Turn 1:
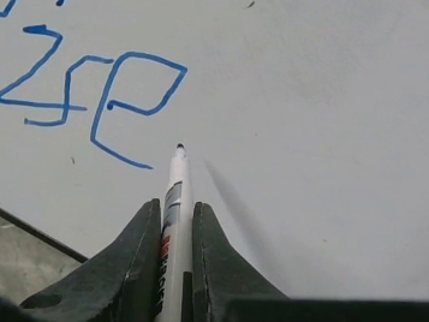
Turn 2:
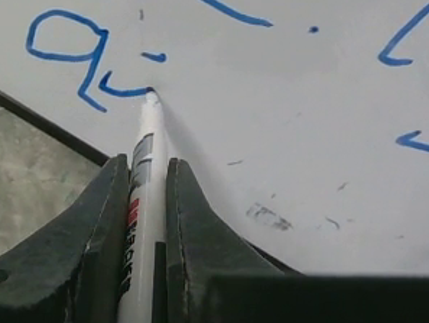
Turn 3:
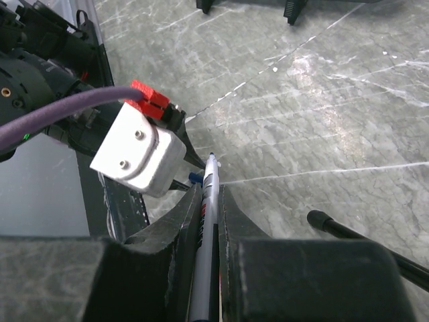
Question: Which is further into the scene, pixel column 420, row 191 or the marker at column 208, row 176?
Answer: pixel column 420, row 191

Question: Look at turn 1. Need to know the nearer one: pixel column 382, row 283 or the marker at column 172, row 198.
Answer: marker at column 172, row 198

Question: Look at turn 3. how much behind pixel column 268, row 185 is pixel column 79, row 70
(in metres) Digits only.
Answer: 0.197

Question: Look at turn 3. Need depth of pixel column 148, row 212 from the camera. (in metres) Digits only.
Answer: 0.385

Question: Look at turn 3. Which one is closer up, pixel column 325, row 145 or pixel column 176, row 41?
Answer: pixel column 325, row 145

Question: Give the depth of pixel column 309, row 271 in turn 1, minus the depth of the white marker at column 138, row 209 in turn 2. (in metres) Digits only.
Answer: 0.111

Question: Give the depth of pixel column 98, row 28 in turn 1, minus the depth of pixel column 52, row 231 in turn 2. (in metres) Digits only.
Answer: 0.110

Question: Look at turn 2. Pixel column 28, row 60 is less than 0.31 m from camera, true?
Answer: yes

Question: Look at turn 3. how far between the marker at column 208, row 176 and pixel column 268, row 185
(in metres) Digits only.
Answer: 0.163

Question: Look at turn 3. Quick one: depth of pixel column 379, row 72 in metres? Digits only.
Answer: 0.281

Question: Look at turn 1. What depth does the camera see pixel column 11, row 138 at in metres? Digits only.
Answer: 0.242

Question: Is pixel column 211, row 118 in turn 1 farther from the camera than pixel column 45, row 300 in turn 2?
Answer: yes

